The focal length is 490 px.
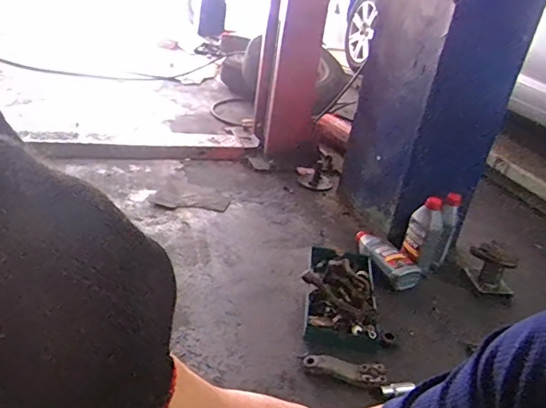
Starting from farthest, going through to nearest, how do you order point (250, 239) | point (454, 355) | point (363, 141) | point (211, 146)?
1. point (211, 146)
2. point (363, 141)
3. point (250, 239)
4. point (454, 355)

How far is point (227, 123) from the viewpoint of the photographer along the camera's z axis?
8.824 ft

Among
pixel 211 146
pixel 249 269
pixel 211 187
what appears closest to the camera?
pixel 249 269

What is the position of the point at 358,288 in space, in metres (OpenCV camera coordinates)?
(0.235, 0.233, 1.340)

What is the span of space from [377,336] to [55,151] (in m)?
1.443

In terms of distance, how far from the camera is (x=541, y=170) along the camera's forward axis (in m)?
2.175

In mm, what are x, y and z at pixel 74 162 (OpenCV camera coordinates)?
(-785, -166, 1936)

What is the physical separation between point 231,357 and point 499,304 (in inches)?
33.07

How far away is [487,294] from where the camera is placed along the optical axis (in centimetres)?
148.2

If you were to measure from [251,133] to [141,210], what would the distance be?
0.969m

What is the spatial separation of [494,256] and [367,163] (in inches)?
21.33

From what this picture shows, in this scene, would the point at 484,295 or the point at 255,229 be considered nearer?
the point at 484,295

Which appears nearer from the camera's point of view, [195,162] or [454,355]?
[454,355]

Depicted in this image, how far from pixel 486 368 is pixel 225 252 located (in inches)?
49.26

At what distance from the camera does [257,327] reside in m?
1.214

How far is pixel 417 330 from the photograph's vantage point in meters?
1.271

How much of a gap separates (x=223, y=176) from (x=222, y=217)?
36.7cm

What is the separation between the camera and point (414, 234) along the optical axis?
150.5 centimetres

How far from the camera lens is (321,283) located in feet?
4.415

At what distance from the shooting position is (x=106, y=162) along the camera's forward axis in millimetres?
1990

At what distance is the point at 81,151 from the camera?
1.997 metres

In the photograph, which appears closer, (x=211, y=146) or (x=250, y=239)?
(x=250, y=239)

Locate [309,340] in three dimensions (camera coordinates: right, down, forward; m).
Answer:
(0.087, 0.327, 1.169)
